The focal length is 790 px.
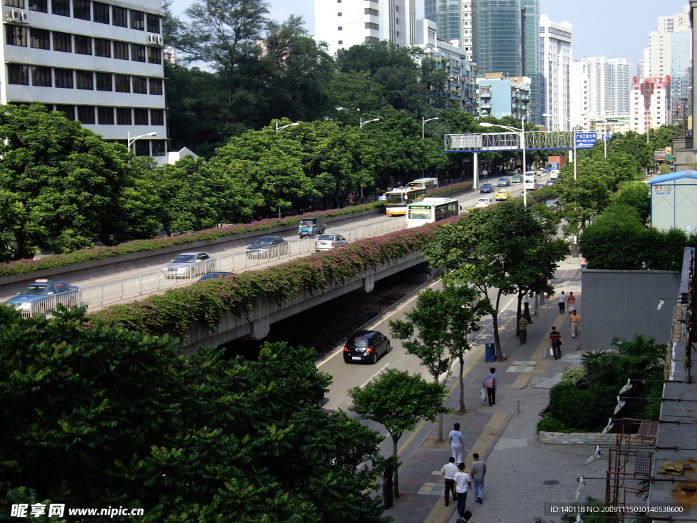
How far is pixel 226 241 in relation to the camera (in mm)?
46125

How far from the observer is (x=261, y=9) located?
79.7 m

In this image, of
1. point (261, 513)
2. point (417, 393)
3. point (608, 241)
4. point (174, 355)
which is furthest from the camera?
point (608, 241)

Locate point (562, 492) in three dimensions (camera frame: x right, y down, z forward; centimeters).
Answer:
(478, 516, 1764)

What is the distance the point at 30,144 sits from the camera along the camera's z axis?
37.5m

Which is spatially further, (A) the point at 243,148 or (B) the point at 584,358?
(A) the point at 243,148

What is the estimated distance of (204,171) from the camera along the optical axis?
49500 mm

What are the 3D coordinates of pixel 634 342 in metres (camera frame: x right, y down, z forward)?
(9.10, 2.57, 25.19)

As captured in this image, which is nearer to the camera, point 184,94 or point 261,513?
point 261,513

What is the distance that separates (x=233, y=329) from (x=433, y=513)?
11829mm

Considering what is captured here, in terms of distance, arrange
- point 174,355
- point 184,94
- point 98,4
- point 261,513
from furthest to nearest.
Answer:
point 184,94, point 98,4, point 174,355, point 261,513

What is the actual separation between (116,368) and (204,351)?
3.31 meters

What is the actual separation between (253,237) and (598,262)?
2468 centimetres

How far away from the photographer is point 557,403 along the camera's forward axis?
72.4 ft

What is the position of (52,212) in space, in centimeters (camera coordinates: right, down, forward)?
(-1367, -224, 3644)

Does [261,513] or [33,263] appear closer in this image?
[261,513]

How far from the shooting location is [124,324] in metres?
21.2

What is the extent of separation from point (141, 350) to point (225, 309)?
601 inches

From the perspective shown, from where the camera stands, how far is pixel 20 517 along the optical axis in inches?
343

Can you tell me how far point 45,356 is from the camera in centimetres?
980

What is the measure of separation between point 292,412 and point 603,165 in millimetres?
51443

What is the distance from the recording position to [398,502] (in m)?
18.2

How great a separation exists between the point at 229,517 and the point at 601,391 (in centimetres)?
1402
